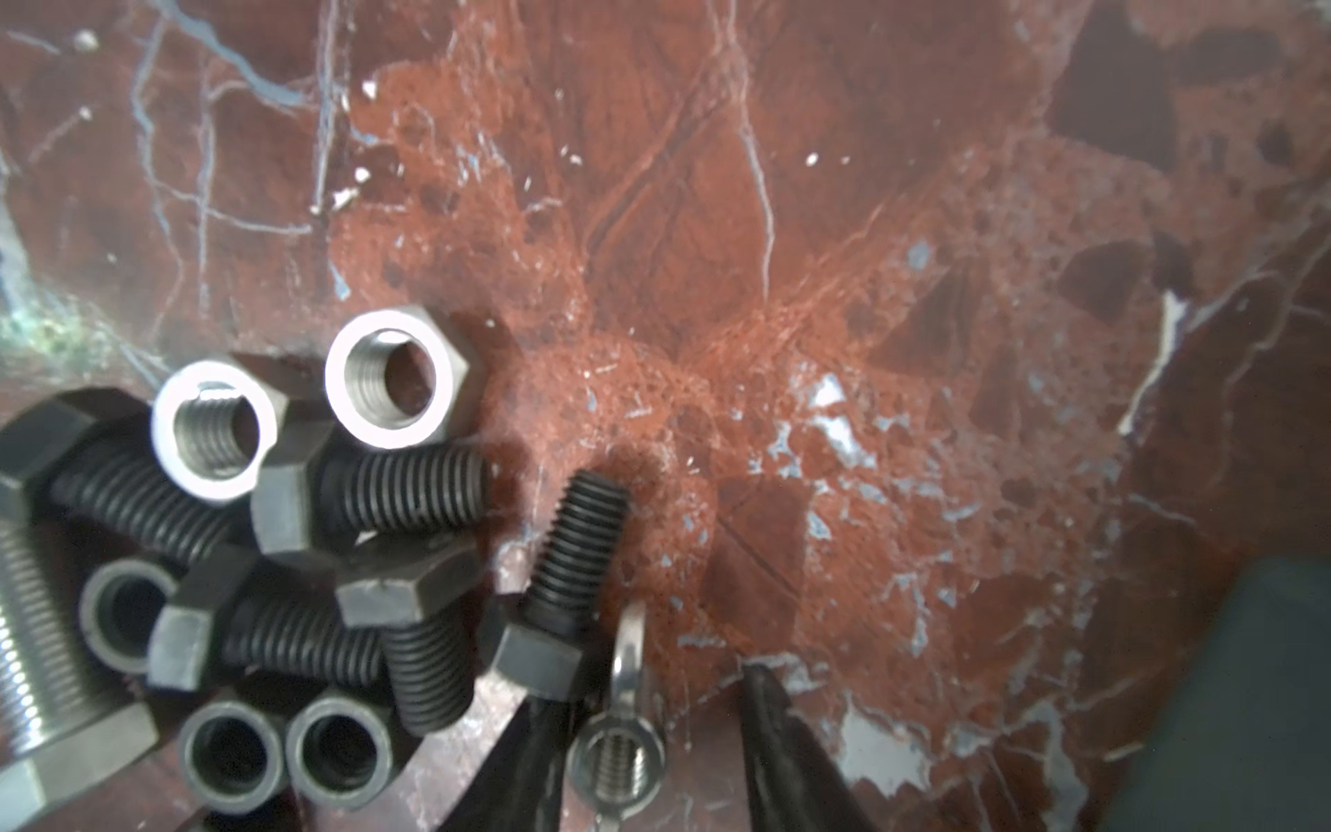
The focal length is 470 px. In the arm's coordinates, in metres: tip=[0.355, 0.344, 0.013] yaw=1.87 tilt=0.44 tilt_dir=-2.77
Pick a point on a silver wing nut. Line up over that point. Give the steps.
Silver wing nut: pixel (618, 763)
Where the gripper would land: (643, 687)
Offset right in the image ≈ -0.004 m
Offset up in the image ≈ -0.007 m
Image right, in the arm's axes = (cos(yaw), sin(yaw)) = (cos(1.87), sin(1.87)) = (-0.295, 0.956)
Image up, in the arm's axes = (-sin(yaw), cos(yaw)) = (-0.956, -0.295)
Move = offset right · image right + offset up · image up = -0.004 · (-0.295, 0.956) + (-0.007) · (-0.956, -0.295) = (0.008, -0.002) m
New position = tip + move = (0.355, 0.344) + (0.008, -0.002) = (0.363, 0.342) m
Distance to move = √(0.008² + (-0.002)²) = 0.008 m
Lined up to begin with (within 0.02 m)? 0.008 < 0.02, so yes
